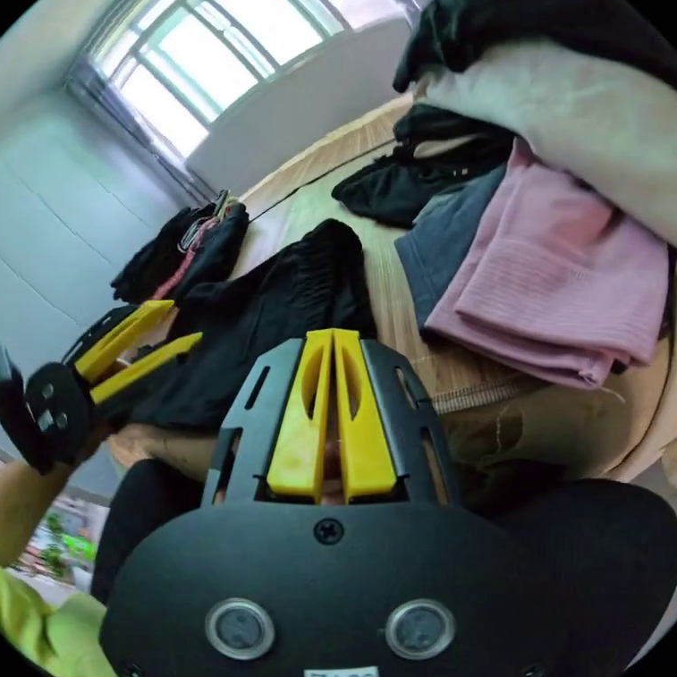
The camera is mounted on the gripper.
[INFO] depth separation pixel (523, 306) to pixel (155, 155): 158.0cm
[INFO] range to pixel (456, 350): 22.2cm
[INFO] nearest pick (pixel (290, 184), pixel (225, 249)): pixel (225, 249)
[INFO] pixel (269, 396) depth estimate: 8.2cm
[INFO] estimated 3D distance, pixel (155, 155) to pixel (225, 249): 248.4cm
